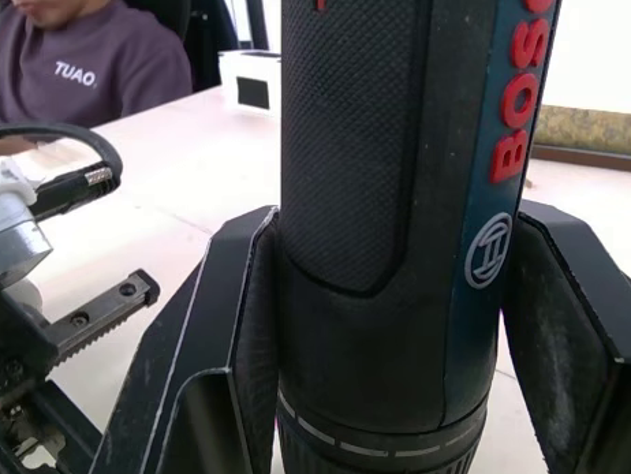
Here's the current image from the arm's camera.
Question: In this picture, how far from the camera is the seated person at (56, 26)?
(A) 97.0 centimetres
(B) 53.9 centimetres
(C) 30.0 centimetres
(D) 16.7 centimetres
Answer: A

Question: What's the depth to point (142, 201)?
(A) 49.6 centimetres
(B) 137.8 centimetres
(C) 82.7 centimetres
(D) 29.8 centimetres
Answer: A

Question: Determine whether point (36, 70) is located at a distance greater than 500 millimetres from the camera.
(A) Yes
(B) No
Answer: A

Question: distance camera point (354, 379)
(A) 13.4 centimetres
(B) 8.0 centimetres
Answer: B

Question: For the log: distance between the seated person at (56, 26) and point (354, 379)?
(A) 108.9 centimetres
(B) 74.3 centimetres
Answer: A

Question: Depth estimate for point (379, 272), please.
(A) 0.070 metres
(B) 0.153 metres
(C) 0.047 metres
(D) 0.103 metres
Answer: A

